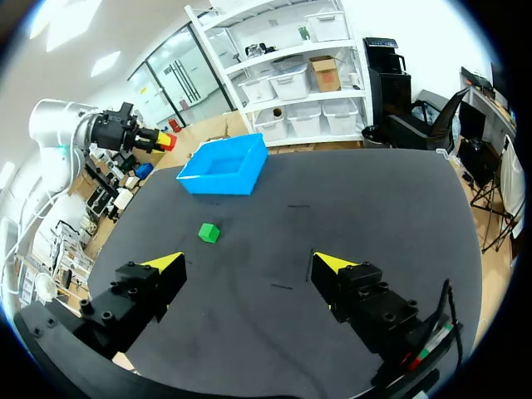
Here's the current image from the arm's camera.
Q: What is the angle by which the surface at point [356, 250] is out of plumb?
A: approximately 90°
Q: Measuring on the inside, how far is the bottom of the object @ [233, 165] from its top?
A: approximately 0.069 m
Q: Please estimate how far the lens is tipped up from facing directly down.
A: approximately 45°
